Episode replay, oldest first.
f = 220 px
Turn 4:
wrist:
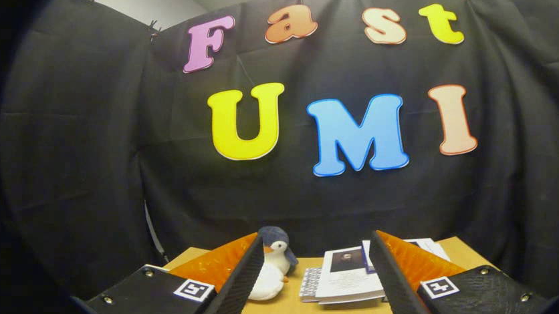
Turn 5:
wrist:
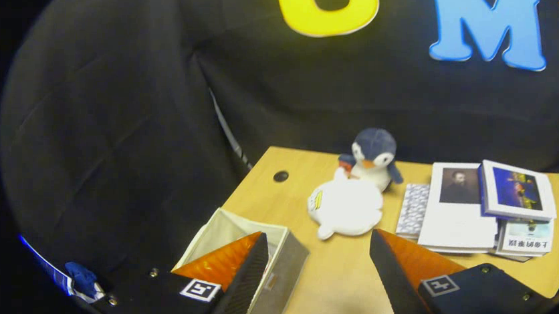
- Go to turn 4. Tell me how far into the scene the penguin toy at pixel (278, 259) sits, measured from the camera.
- Looks like 24.3 in.
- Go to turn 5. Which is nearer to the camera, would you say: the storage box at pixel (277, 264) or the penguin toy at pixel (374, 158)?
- I'd say the storage box.
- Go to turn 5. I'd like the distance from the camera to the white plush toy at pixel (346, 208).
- The camera is 18.3 in from the white plush toy at pixel (346, 208).
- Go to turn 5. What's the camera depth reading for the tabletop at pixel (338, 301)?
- It's about 14.5 in away.
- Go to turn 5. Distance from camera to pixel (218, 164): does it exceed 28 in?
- yes
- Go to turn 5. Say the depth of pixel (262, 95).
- The camera is 34.1 in from pixel (262, 95).
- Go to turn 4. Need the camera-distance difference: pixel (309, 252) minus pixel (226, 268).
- Around 27.9 in deeper.
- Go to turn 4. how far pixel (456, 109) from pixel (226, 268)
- That's roughly 35.2 in.
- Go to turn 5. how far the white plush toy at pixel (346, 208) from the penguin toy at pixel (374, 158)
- approx 5.7 in
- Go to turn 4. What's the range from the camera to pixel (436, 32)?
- Somewhere near 23.9 in.
